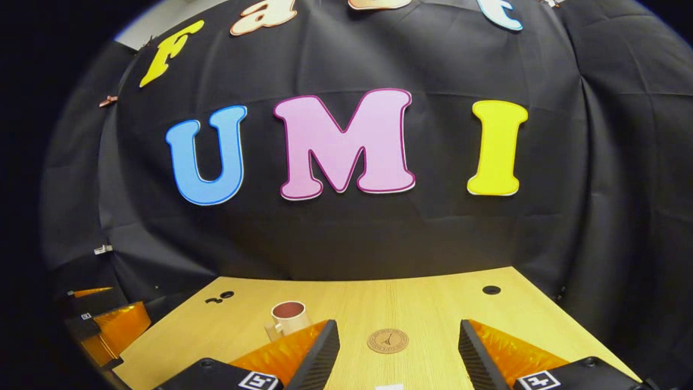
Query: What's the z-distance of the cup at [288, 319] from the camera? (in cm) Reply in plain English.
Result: The cup at [288, 319] appears at a camera distance of 41 cm.
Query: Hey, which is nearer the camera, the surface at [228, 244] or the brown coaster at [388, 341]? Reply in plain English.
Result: Of the surface at [228, 244] and the brown coaster at [388, 341], the one in front from the camera's view is the brown coaster at [388, 341].
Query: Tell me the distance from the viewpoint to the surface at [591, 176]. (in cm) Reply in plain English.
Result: Seen from the camera, the surface at [591, 176] lies at a depth of 48 cm.
